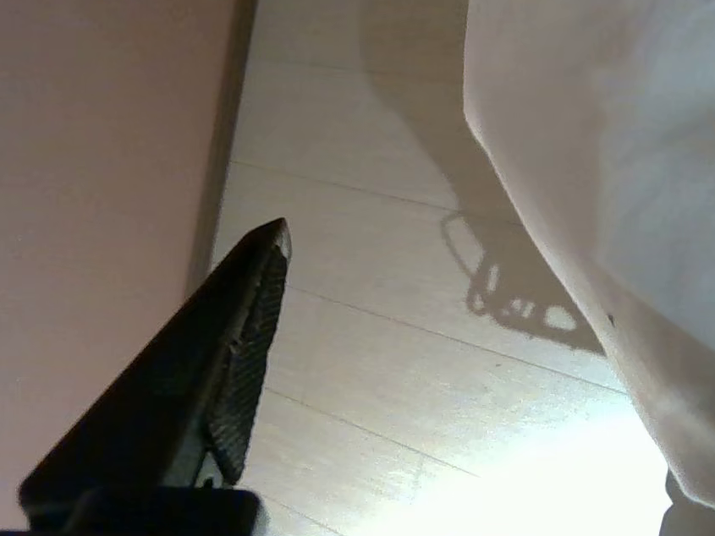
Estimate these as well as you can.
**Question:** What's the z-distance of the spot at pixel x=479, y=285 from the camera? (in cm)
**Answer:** ~83.8 centimetres

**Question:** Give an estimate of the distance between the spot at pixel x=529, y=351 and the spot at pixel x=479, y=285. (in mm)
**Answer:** ~125 millimetres

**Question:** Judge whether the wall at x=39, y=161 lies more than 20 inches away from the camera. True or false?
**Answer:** true

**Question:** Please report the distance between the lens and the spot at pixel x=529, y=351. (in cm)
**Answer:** ~79.7 centimetres

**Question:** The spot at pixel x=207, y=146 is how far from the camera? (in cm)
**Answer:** ~105.5 centimetres

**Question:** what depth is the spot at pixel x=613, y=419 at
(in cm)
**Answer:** ~73.4 centimetres

